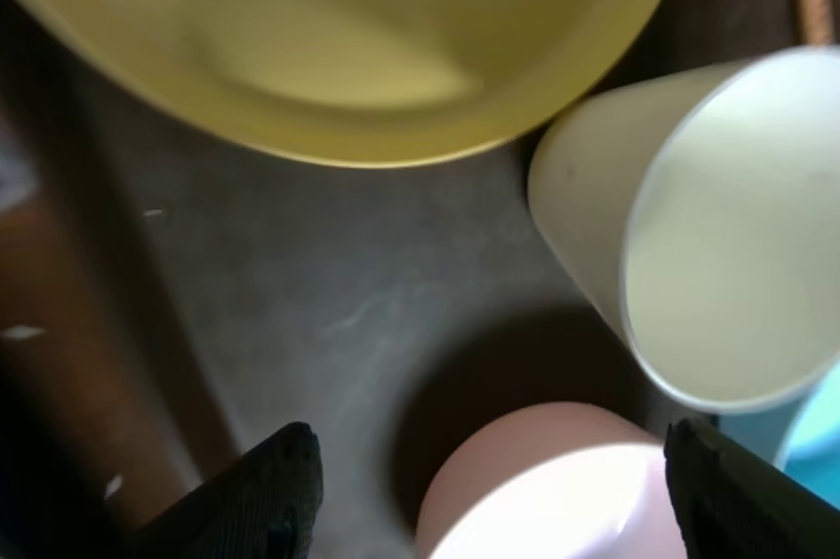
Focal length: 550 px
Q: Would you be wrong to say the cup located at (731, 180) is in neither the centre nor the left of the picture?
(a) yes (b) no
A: b
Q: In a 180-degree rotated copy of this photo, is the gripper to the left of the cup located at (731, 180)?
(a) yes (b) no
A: b
